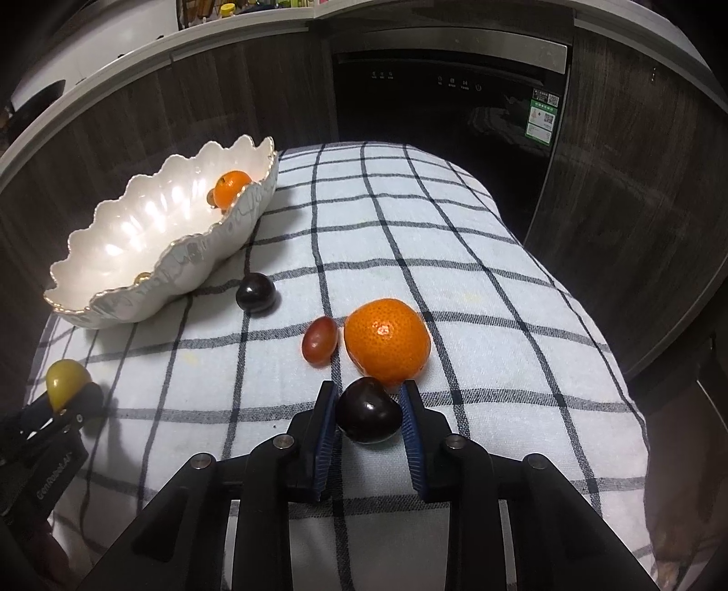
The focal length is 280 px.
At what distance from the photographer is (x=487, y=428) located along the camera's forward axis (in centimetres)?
12.3

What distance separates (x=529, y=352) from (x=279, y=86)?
791 mm

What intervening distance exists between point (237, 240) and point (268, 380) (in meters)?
0.109

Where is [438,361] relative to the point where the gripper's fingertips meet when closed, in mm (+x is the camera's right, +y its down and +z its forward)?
(38, -10, 21)

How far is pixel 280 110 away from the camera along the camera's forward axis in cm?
57.8

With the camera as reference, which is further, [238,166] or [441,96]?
[441,96]

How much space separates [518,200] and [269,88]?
0.647 m

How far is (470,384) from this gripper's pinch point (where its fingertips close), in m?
0.055

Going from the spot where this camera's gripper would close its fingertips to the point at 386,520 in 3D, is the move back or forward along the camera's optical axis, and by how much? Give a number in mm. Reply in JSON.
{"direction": "back", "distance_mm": 28}

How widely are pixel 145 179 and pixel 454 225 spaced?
39.6 cm

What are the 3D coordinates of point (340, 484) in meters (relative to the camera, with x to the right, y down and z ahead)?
(-0.013, 0.080, 0.113)

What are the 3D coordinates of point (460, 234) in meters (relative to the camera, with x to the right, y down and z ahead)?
(0.077, -0.066, 0.219)

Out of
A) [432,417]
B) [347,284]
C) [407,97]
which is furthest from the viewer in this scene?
[407,97]

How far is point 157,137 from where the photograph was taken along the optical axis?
16.47 inches

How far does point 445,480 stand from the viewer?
2.53 inches

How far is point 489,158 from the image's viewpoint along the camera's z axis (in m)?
0.406

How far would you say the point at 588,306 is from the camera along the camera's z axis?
0.377m

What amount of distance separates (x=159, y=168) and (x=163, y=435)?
67.1cm

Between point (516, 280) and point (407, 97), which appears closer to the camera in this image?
point (516, 280)

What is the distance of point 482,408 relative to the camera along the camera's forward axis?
0.130 meters

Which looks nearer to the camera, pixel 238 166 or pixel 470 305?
pixel 470 305

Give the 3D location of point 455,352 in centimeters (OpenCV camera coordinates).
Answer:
(5.0, 2.2, 15.3)

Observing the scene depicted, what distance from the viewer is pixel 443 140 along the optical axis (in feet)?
1.511

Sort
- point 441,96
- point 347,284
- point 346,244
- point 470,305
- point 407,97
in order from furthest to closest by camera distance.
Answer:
point 407,97 > point 441,96 > point 346,244 > point 347,284 > point 470,305

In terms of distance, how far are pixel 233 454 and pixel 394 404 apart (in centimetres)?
9.1

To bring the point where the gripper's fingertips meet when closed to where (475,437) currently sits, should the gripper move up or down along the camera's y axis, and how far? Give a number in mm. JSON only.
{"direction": "down", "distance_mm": 24}
